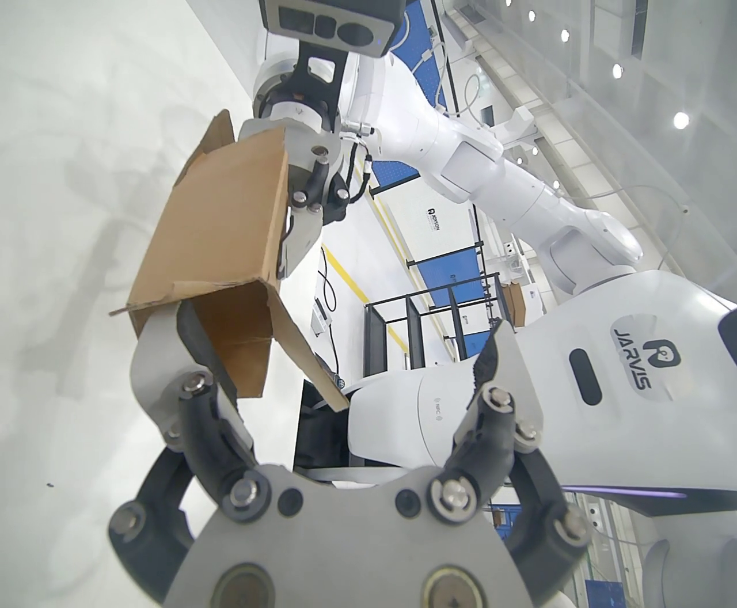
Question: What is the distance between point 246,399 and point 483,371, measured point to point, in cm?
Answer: About 32.6 cm apart.

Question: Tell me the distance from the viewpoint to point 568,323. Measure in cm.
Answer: Point 568,323 sits about 36.6 cm away.

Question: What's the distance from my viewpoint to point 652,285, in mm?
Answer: About 319 mm from the camera.

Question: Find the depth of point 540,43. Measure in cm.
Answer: Point 540,43 sits about 418.3 cm away.

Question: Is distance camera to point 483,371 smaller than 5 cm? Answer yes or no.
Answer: no

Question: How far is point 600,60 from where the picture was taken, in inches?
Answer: 131.6 in or so.

